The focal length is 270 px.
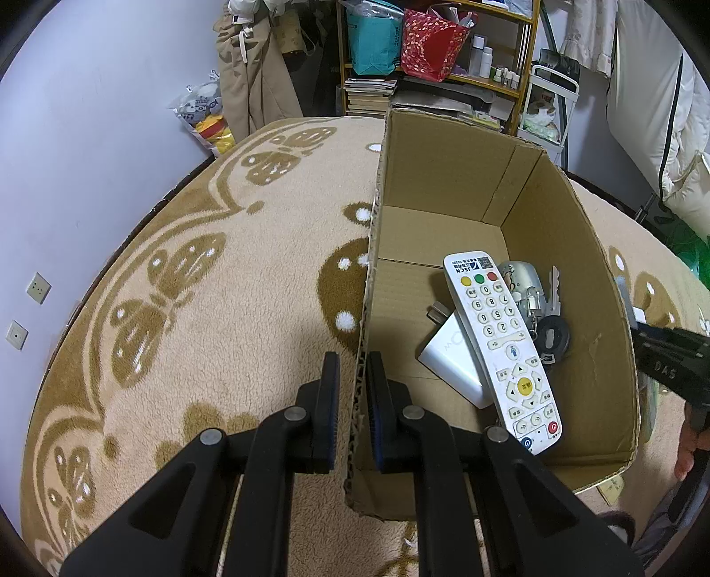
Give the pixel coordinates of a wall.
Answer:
(89, 132)

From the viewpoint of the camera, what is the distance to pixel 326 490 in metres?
0.145

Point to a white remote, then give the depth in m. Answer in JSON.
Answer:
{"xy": [501, 341], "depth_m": 0.149}

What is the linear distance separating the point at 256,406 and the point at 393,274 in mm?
149

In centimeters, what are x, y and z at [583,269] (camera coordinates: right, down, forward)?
(15.4, -1.3, 13.2)

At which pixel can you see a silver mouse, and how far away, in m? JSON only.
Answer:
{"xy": [517, 277], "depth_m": 0.175}

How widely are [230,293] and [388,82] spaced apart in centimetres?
98.0

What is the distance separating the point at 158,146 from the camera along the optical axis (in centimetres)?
77.2

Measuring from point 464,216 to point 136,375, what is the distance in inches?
14.11

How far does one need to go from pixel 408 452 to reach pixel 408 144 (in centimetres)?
21.8

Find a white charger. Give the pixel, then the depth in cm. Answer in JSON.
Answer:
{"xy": [448, 355], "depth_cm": 16.4}

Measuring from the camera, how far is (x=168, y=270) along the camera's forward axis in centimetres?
25.8

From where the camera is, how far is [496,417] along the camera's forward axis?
0.158 m

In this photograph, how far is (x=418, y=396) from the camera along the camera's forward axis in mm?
173

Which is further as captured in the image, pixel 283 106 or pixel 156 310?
pixel 283 106

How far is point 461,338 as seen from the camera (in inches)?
6.62

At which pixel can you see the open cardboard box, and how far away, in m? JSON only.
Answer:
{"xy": [443, 213], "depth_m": 0.260}

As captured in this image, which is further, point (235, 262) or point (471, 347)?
point (235, 262)

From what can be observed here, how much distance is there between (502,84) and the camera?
27.03 inches

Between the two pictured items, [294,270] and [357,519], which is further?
[294,270]

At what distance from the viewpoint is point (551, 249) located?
0.170 metres

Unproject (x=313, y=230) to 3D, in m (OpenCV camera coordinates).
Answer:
(-0.038, -0.059, 0.265)
